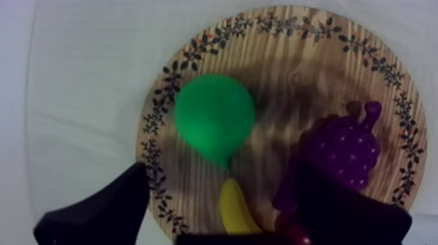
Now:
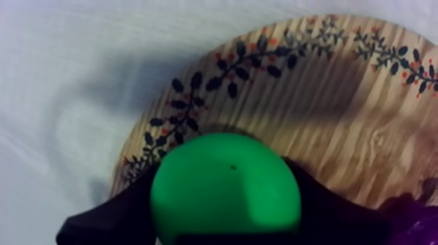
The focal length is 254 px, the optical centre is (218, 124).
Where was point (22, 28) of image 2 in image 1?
[65, 58]
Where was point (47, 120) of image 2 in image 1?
[94, 114]
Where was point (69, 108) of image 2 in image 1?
[108, 103]
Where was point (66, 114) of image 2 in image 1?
[106, 107]
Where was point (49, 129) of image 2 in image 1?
[95, 120]
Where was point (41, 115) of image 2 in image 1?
[89, 112]
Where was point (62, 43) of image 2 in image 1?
[97, 63]
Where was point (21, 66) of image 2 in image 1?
[69, 83]
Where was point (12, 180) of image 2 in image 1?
[69, 164]
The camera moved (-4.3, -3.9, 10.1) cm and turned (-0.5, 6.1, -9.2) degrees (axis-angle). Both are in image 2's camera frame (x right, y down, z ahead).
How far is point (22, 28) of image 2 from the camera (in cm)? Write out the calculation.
Match in image 1: (65, 58)
Lens distortion: too large to triangulate
Estimated depth: about 16.7 cm
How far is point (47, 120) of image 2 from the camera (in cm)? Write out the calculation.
Match in image 1: (94, 114)
Lens distortion: too large to triangulate
Estimated depth: about 17.6 cm
